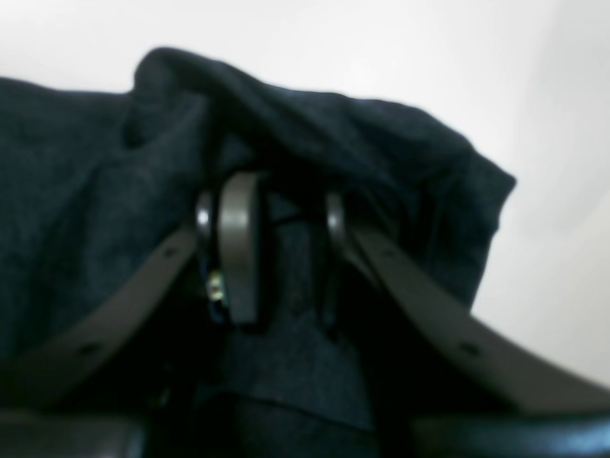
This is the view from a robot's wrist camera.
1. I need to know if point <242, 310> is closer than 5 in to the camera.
yes
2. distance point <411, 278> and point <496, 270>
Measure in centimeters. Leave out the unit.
11.2
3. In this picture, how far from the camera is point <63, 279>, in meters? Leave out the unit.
0.098
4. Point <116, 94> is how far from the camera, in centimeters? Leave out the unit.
9.6
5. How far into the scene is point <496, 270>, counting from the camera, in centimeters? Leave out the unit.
17.0
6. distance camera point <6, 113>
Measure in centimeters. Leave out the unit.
8.9
